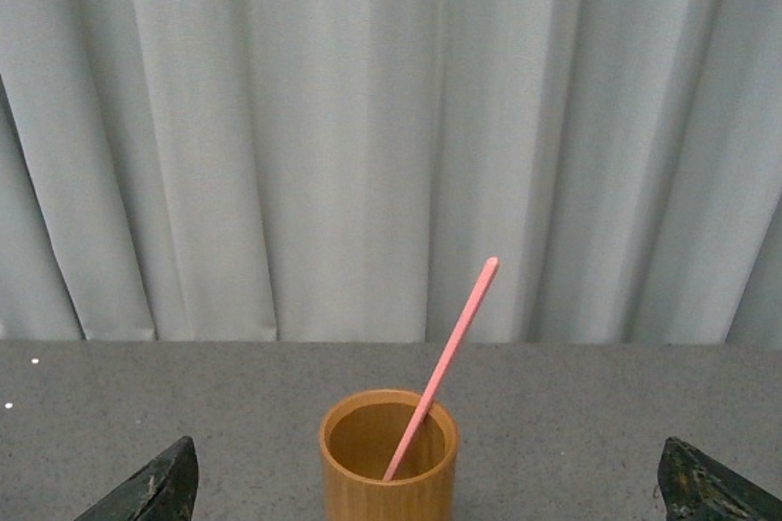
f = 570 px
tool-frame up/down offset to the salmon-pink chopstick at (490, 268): 6.5 cm down.
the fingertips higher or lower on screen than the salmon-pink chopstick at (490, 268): Lower.
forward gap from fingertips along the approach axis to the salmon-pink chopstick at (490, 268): 22.2 cm.
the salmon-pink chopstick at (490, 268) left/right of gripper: Right.
